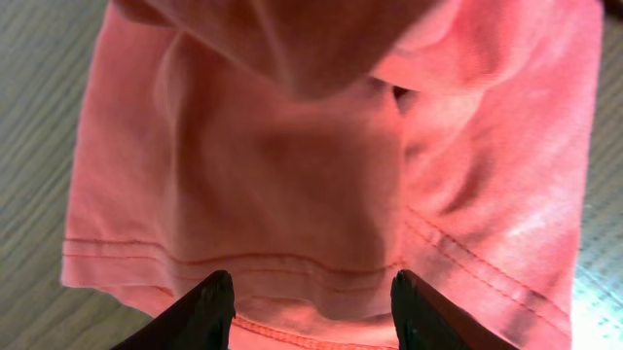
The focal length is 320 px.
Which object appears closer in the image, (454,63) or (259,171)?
(454,63)

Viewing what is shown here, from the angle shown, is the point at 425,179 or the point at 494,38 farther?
the point at 425,179

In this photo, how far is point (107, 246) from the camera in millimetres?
138

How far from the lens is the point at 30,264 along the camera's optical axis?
0.494ft

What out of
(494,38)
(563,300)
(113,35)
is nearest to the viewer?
(494,38)

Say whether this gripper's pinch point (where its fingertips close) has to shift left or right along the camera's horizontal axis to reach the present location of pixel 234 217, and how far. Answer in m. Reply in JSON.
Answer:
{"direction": "left", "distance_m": 0.029}

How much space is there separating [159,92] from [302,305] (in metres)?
0.102

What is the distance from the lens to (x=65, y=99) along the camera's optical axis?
5.72 inches

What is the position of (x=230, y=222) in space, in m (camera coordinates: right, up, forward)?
(-0.032, -0.018, 0.120)

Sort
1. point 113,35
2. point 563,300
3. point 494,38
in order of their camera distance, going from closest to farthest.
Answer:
point 494,38, point 563,300, point 113,35

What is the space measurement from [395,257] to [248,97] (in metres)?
0.078

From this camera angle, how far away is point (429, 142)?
111 millimetres

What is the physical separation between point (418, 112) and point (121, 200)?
4.96 inches

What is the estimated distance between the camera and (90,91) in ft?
0.445

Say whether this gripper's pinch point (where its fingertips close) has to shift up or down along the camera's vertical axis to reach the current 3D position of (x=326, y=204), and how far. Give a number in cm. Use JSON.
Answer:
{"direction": "up", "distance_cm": 2.3}

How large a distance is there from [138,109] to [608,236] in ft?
0.600

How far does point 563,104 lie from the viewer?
10.8cm

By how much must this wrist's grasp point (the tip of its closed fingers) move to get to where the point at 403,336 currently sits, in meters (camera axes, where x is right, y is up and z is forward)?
(0.026, -0.011, -0.009)

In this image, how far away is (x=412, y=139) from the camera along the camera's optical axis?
0.361 ft

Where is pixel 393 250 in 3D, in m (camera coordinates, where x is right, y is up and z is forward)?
(0.028, -0.027, 0.113)

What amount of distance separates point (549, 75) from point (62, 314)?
0.227 metres

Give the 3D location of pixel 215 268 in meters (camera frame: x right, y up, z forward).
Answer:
(-0.038, -0.036, 0.122)

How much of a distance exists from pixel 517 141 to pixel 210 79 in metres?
0.112

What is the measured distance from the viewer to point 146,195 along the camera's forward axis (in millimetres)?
131

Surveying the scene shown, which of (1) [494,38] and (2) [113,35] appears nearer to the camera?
(1) [494,38]

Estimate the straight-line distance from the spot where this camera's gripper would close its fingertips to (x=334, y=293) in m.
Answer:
0.022

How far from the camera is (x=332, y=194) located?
0.112m
